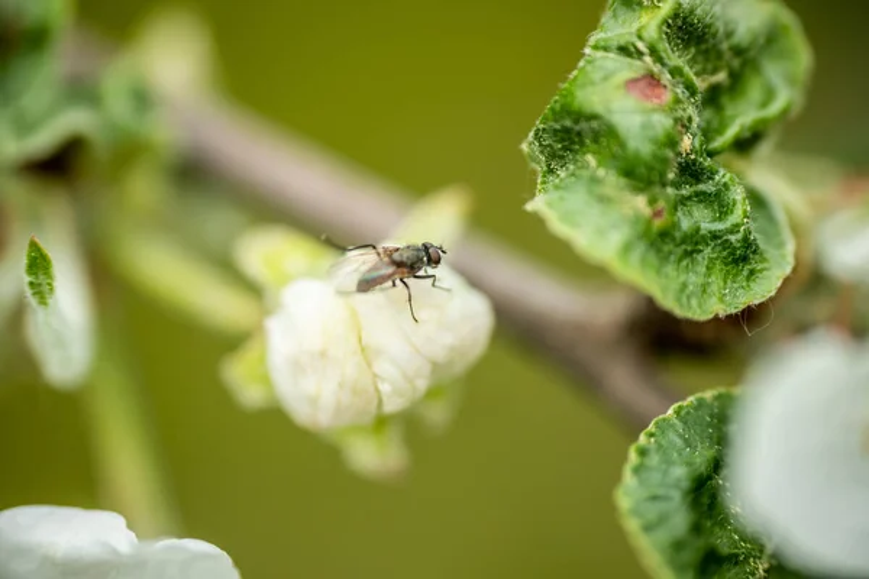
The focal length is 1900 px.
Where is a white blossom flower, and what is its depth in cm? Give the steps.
Pixel: (361, 339)
Edges: (225, 379), (485, 298)
Size in pixels = √((485 - 225)² + (379 - 298)²) = 272 px
Real size ≈ 1.6 cm
Depth = focal length · real size / size in pixels = 1900 · 1.6 / 272 = 11.2 cm
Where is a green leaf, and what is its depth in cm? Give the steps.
Pixel: (57, 291)
Edges: (45, 186), (67, 388)
Size in pixels = √((67 - 45)² + (388 - 186)²) = 203 px
Real size ≈ 1.3 cm
Depth = focal length · real size / size in pixels = 1900 · 1.3 / 203 = 12.2 cm
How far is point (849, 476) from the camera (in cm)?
9.7
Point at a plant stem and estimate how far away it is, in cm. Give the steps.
Pixel: (126, 449)
Edges: (103, 336), (151, 536)
Size in pixels = √((151 - 103)² + (536 - 336)²) = 206 px
Real size ≈ 1.5 cm
Depth = focal length · real size / size in pixels = 1900 · 1.5 / 206 = 13.8 cm
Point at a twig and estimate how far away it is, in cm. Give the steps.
Pixel: (381, 206)
Edges: (73, 49), (677, 397)
Size in pixels = √((677 - 73)² + (397 - 49)²) = 697 px
Real size ≈ 5.2 cm
Depth = focal length · real size / size in pixels = 1900 · 5.2 / 697 = 14.2 cm
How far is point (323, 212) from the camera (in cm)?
14.5
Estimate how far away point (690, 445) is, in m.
0.10
